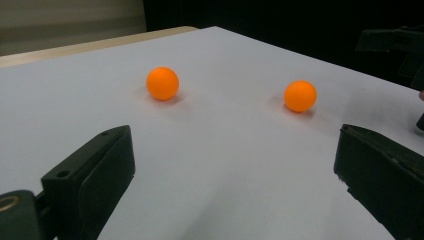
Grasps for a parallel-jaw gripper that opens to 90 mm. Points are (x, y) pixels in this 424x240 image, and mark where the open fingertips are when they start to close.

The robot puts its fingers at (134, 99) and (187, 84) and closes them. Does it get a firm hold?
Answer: Yes

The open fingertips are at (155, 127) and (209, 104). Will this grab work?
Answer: No

